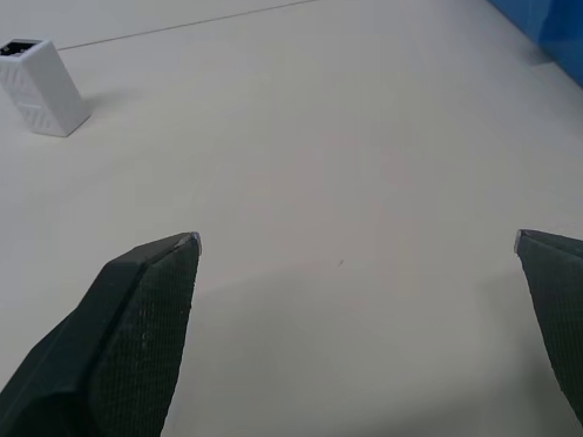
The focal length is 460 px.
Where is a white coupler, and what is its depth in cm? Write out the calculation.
Pixel: (35, 88)
Opposite edges: (14, 103), (66, 69)
Apparent span = sqrt((66 - 14)^2 + (103 - 69)^2) = 62 px
Actual span ≈ 2.5 cm
Depth = focal length * actual span / apparent span = 460 * 2.5 / 62 = 18.5 cm
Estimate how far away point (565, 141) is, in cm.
16.1
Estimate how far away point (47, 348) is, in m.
0.06
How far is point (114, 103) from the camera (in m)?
0.21
